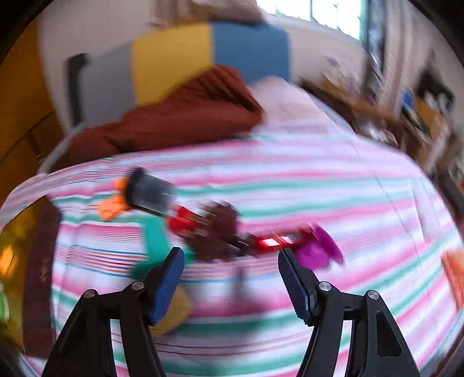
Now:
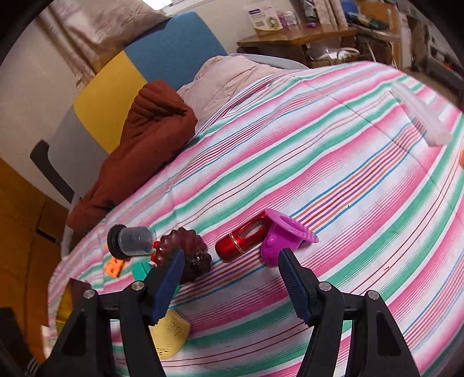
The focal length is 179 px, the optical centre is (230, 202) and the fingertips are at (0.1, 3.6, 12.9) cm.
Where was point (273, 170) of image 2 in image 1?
[313, 198]
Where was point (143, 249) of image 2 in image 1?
[160, 207]
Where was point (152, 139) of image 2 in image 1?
[214, 115]
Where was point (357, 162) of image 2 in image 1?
[374, 224]
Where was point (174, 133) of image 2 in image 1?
[237, 122]
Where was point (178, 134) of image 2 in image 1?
[239, 124]
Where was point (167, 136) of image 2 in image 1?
[230, 120]
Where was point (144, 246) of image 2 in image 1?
[162, 205]
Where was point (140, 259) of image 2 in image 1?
[146, 216]
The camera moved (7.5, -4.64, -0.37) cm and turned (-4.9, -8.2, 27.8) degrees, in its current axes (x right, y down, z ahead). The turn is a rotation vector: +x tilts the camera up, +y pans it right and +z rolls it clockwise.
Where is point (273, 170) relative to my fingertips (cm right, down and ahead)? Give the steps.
Same point in image 1: (313, 198)
Lens distortion: too large to triangulate
Estimated depth ≈ 22.0 cm
Right of the camera ≈ 5.4 cm
Down from the camera ≈ -4.1 cm
Offset = (right, down, depth) - fingertips = (5.4, -4.1, 22.0) - (0.1, 3.6, 12.9) = (5.3, -7.7, 9.1) cm
Would the fingertips close on that exact spot? no
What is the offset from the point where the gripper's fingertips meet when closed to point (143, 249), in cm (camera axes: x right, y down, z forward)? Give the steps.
Same point in image 1: (160, 207)
Lens distortion: too large to triangulate
Estimated depth ≈ 22.5 cm
Right of the camera ≈ -12.3 cm
Down from the camera ≈ 6.6 cm
Offset = (right, down, depth) - fingertips = (-12.3, 6.6, 22.5) - (0.1, 3.6, 12.9) = (-12.4, 3.0, 9.6) cm
Would the fingertips close on that exact spot? no
